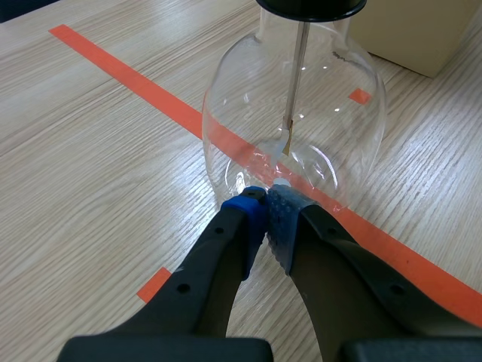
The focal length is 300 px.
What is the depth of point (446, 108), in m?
0.232
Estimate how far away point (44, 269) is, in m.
0.170
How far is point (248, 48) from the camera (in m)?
0.116
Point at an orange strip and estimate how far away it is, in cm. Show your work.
Pixel: (153, 284)
Endpoints: (141, 298), (168, 271)
Apparent size = √((168 - 141)² + (298 - 271)²) = 38 px
Real size ≈ 2.0 cm
Distance from the camera = focal length × real size / apparent size = 300 × 2.0 / 38 = 15.8 cm
